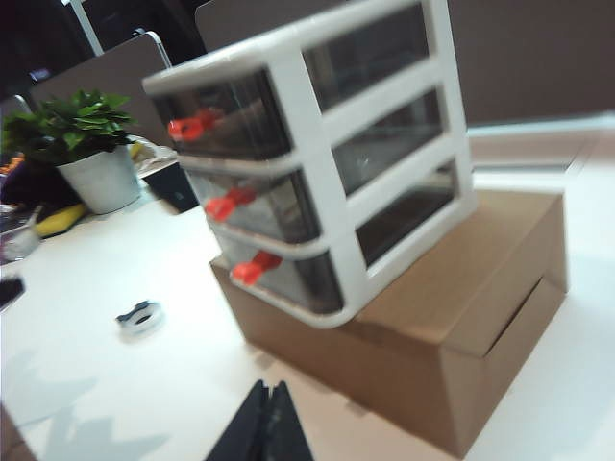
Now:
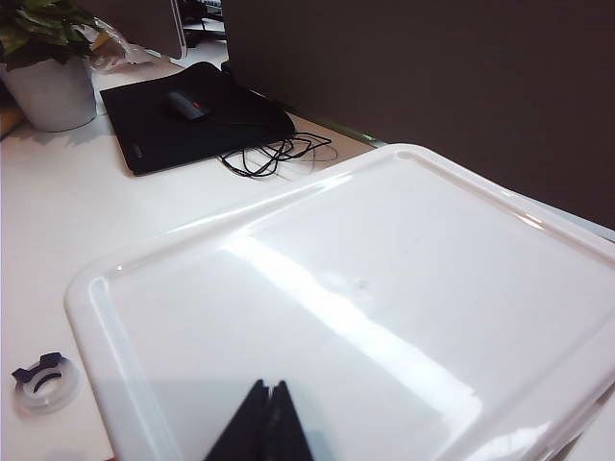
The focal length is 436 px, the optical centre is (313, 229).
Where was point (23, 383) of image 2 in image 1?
[125, 321]
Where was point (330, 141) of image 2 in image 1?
hidden
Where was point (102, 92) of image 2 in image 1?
[143, 178]
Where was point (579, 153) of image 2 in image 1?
[499, 72]
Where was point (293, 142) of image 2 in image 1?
hidden
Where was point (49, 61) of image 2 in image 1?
[101, 153]
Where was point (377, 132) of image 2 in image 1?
hidden
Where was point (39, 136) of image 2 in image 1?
[100, 218]
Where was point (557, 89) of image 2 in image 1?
[464, 33]
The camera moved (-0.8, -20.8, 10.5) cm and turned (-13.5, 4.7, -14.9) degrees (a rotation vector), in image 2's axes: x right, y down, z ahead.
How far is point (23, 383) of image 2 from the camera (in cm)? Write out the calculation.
Match in image 1: (125, 321)
Lens distortion: small
Without the rotation = (125, 321) rotated by (13.5, -4.7, 14.9) degrees = (78, 162)
Disparity in y = 162 - 383 = -221 px
Pixels from centre = 162 - 229 = -67 px
Depth = (focal length * move down - pixels from centre * move ahead) / disparity = (436 * (-20.8) - (-67) * 10.5) / (-221) = (-9068.8 - (-703.5)) / (-221) = -8365.3 / (-221) = 37.9 cm
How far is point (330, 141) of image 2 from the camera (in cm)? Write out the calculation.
Match in image 1: hidden, so can't triangulate
Depth: about 72.5 cm
